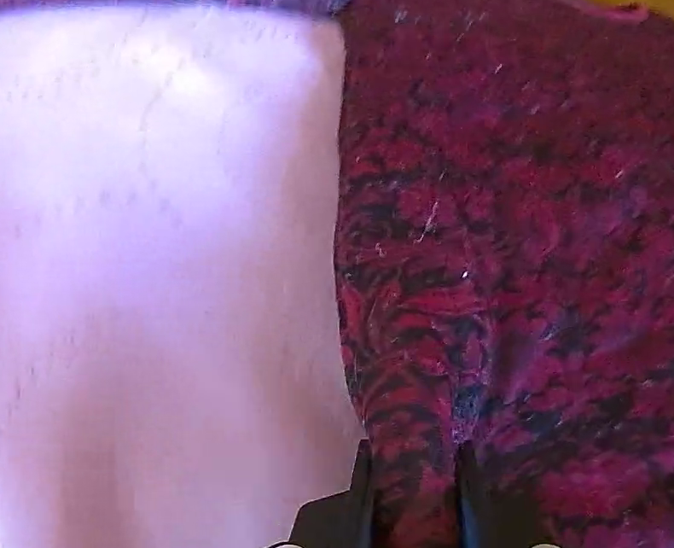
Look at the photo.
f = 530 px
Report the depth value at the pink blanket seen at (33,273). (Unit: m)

Its depth is about 0.154 m.

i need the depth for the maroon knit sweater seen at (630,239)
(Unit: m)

It's 0.178 m away.

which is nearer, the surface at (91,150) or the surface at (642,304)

Looks like the surface at (642,304).

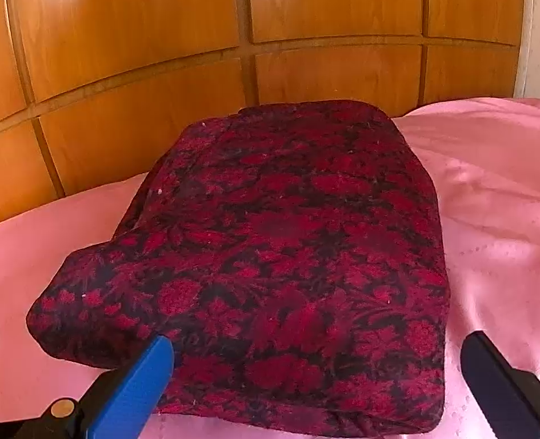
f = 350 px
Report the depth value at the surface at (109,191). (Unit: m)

Its depth is about 0.523 m.

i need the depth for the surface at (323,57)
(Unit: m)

It's 0.633 m away.

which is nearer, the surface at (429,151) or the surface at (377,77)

Looks like the surface at (429,151).

